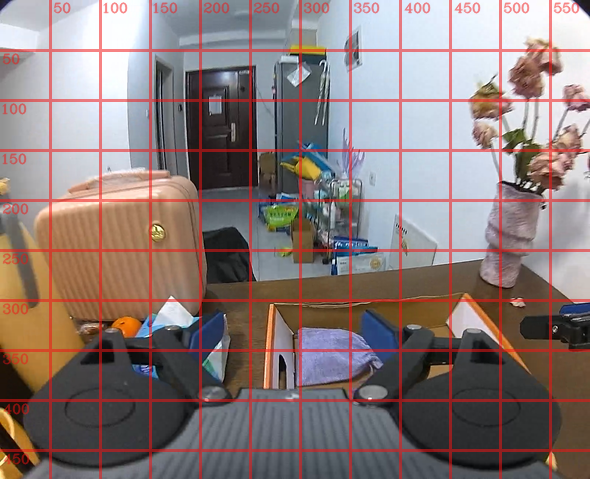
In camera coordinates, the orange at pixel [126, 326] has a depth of 35.0 centimetres.
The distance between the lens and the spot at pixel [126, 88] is 183.4 centimetres.
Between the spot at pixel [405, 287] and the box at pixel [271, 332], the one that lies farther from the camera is the spot at pixel [405, 287].
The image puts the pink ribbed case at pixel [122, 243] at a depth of 35.4 centimetres.
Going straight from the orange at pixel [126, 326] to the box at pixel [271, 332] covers 22.8 centimetres.
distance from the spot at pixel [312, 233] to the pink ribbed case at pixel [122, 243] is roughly 179.7 centimetres
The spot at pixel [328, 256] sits 209.1 centimetres from the camera.
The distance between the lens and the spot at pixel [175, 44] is 294.1 centimetres.
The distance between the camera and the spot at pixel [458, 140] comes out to 90.3 centimetres.
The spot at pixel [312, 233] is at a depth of 210.3 centimetres.
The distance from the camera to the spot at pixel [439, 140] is 102.6 centimetres.
